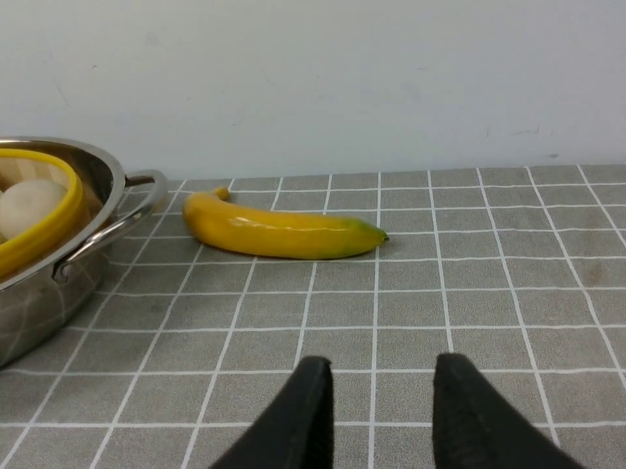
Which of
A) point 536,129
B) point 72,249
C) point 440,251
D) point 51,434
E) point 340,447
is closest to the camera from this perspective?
point 340,447

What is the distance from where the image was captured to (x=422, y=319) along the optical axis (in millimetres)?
385

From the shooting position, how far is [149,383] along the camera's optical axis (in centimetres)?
36.8

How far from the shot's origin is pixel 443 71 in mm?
530

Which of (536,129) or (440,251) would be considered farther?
(536,129)

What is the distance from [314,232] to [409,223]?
0.301 ft

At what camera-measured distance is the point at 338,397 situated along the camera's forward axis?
0.336m

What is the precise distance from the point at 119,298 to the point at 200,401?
0.134m

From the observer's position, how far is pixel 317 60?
538mm

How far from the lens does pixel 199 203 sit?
0.498 metres

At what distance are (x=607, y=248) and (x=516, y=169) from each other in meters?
0.150

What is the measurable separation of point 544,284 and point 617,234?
0.304 feet

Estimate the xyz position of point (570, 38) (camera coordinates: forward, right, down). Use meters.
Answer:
(0.502, 0.223, -0.170)

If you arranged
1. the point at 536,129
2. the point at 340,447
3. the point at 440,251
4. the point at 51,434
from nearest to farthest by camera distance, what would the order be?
the point at 340,447 → the point at 51,434 → the point at 440,251 → the point at 536,129

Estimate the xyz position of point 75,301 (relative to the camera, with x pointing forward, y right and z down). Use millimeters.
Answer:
(412, -158, 45)

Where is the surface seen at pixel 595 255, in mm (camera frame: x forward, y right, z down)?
(421, 207, 16)

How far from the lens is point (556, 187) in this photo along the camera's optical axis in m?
0.515

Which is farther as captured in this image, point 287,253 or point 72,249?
point 287,253

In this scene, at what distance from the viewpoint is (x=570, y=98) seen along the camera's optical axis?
0.530m

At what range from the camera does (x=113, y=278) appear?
471 millimetres

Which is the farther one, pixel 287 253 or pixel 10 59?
pixel 10 59

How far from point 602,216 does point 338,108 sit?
25.4cm

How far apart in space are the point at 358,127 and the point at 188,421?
33.2cm
